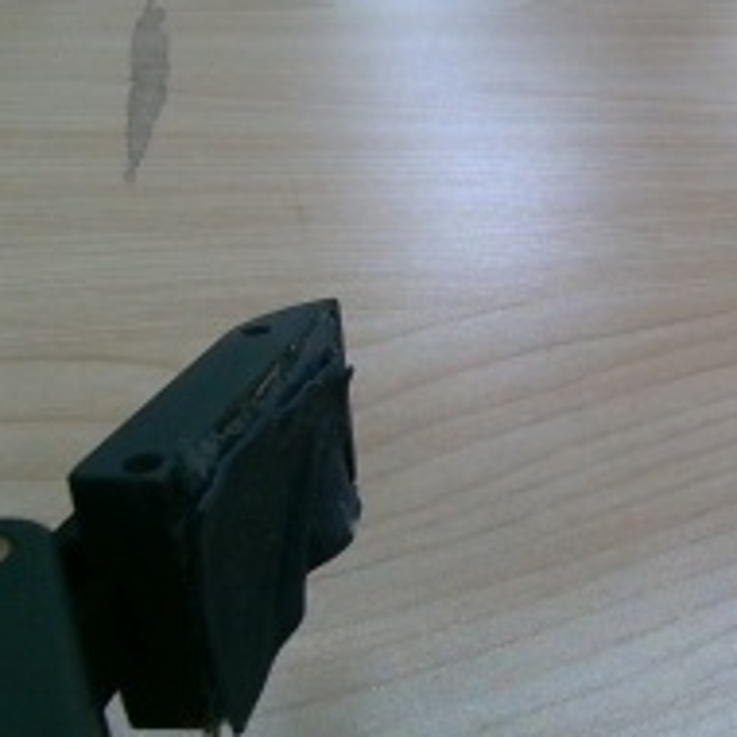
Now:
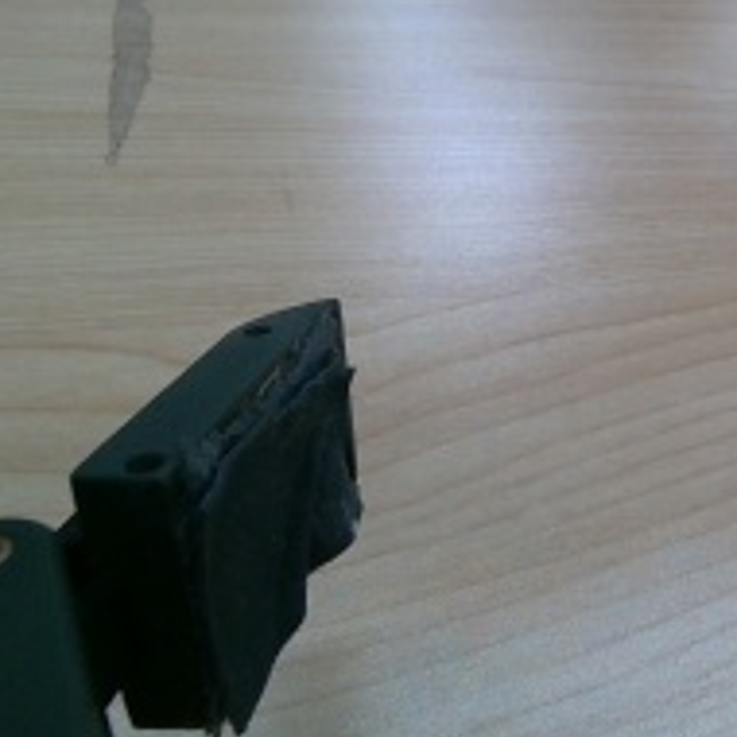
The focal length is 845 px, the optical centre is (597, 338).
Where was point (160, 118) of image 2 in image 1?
[176, 136]
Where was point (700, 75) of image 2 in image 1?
[705, 88]
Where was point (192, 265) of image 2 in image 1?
[206, 279]
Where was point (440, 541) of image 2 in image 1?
[448, 545]
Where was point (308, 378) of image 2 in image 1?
on the gripper
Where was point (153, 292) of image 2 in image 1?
[169, 305]
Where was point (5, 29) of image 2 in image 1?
[27, 52]
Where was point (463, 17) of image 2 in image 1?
[472, 34]
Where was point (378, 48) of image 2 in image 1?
[388, 66]
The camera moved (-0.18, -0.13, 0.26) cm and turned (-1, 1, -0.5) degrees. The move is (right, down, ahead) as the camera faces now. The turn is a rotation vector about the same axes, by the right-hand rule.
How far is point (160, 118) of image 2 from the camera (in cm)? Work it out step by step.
In image 1: (176, 136)
Lens distortion: small
With the camera's turn undone = (176, 136) rotated by (1, -1, 0.5) degrees = (157, 115)
Disparity in x = 157 - 160 = -3 px, too small to triangulate
Depth by eye ~ 19.9 cm
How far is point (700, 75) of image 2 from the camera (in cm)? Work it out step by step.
In image 1: (705, 88)
Lens distortion: small
With the camera's turn undone = (705, 88) rotated by (1, -1, 0.5) degrees = (693, 73)
Disparity in x = 693 - 700 = -7 px, too small to triangulate
Depth by eye ~ 27.3 cm
